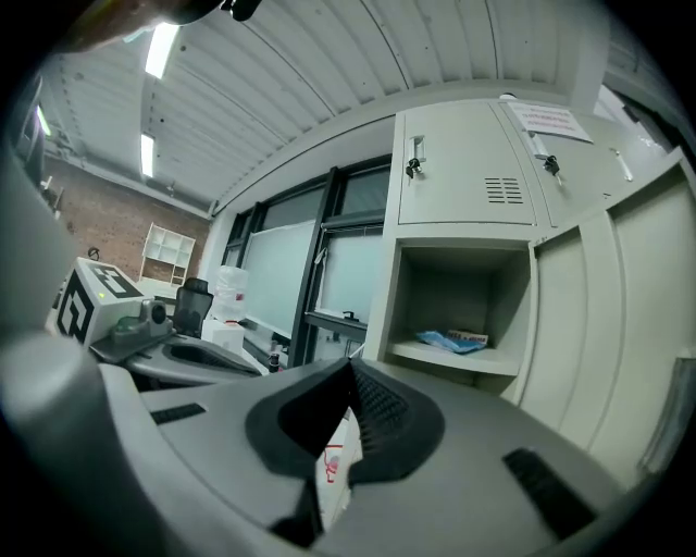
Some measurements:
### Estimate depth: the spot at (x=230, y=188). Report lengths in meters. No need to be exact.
2.6 metres

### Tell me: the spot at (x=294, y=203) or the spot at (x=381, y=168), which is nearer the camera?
The spot at (x=381, y=168)

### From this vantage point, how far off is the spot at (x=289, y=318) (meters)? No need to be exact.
1.6 metres

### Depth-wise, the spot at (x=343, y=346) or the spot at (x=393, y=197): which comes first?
The spot at (x=393, y=197)

